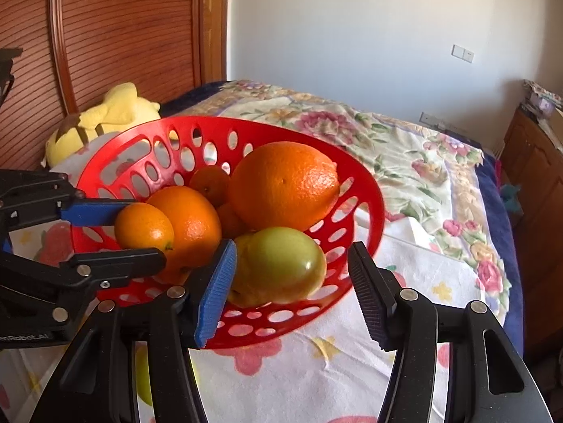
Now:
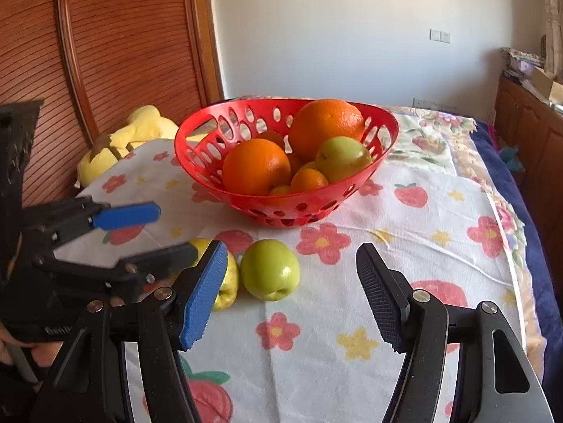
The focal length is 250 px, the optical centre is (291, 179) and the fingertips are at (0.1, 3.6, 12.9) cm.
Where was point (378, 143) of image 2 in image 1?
[351, 225]
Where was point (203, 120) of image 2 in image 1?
[128, 145]
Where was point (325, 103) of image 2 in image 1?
[282, 156]
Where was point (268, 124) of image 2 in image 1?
[220, 151]
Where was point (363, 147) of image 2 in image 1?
[321, 242]
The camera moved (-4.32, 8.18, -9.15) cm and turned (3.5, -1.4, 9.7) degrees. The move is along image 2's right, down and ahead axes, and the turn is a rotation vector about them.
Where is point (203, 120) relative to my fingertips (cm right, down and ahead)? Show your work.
In image 1: (128, 145)
Lens distortion: too large to triangulate
Depth ≈ 30.5 cm
Right of the camera ≈ -11.6 cm
Down from the camera ≈ -7.7 cm
Offset = (right, down, depth) − fingertips = (-11.6, -7.7, 30.5) − (0.1, 3.6, 12.9) = (-11.7, -11.3, 17.6) cm
Between the fingers? no
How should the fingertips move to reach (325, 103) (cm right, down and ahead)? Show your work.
In image 1: (282, 156)
Lens distortion: small
Without the rotation = (282, 156) rotated by (-3.5, 1.4, -9.7) degrees = (286, 173)
Shift in y = 173 − 103 = 70 px
Pixels from centre = 173 − 179 = -6 px
Depth = (focal length × move down − pixels from centre × move ahead) / shift = (250 × 8.18 − (-6) × (-9.15)) / 70 = (2045 − 54.9) / 70 = 1990.1 / 70 = 28.4 cm
Right of the camera ≈ 4.0 cm
Down from the camera ≈ -9.1 cm
Offset = (right, down, depth) − fingertips = (4.0, -9.1, 28.4) − (0.1, 3.6, 12.9) = (3.9, -12.7, 15.5) cm
Between the fingers? no
